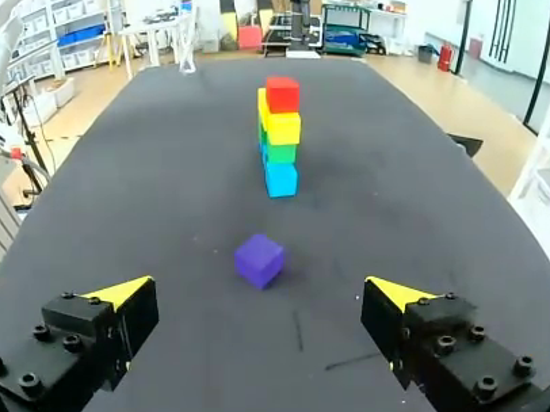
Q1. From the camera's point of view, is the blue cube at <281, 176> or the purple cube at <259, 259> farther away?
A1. It would be the blue cube.

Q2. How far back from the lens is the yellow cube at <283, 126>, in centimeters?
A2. It's roughly 29.0 centimeters from the lens.

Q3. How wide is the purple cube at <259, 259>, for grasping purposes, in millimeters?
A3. Approximately 39 millimeters.

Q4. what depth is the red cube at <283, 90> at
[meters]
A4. The red cube at <283, 90> sits about 0.282 meters away.

